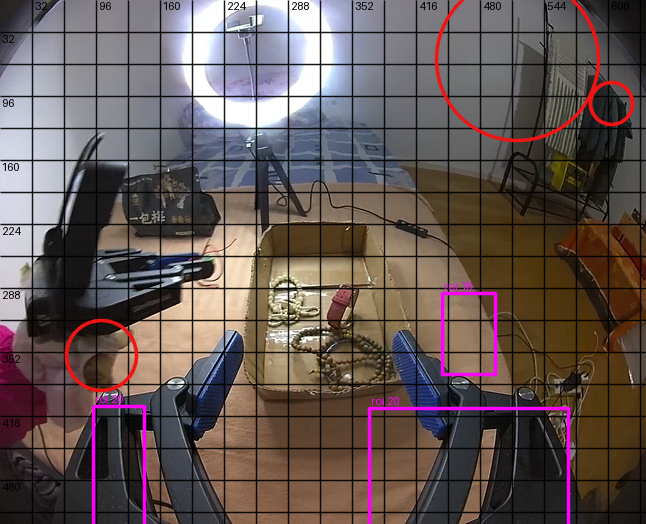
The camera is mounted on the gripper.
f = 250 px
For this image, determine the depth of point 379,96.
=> about 1294 millimeters
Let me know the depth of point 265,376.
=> about 271 millimeters
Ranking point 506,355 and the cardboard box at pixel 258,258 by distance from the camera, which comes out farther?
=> point 506,355
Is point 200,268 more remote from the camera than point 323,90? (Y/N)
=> N
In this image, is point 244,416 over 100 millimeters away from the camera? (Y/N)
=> Y
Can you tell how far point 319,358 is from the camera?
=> about 283 millimeters
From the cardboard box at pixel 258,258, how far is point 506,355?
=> about 802 millimeters
